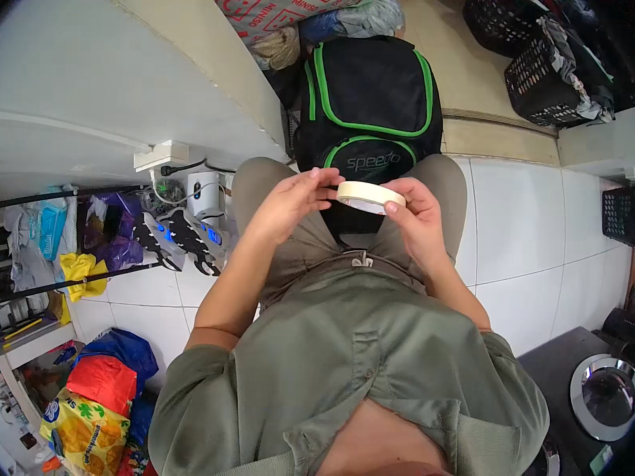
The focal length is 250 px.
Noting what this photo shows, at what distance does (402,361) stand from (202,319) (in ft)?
0.92

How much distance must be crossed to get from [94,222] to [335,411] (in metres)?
1.03

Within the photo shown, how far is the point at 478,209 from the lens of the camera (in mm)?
727

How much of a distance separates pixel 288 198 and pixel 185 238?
446mm

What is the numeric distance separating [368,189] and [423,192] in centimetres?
6.5

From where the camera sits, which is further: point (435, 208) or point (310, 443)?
point (435, 208)

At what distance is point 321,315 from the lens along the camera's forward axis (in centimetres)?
24.8

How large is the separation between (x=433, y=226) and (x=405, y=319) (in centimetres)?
11.2

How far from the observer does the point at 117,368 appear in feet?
2.19

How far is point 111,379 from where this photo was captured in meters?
0.61

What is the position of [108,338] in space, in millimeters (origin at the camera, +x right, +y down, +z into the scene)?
(-1110, 533, 856)

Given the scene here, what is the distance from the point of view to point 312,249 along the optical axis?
45.7cm

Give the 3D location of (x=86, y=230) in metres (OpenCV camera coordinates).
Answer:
(-0.831, -0.035, 0.587)

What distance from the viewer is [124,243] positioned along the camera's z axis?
664 mm

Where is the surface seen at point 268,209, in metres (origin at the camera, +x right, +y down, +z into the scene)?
(-0.059, -0.035, 0.293)

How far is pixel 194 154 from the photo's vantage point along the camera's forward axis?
56.6 centimetres

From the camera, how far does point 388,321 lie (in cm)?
23.8

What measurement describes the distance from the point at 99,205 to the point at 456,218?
1046mm

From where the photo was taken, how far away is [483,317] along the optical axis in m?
0.31
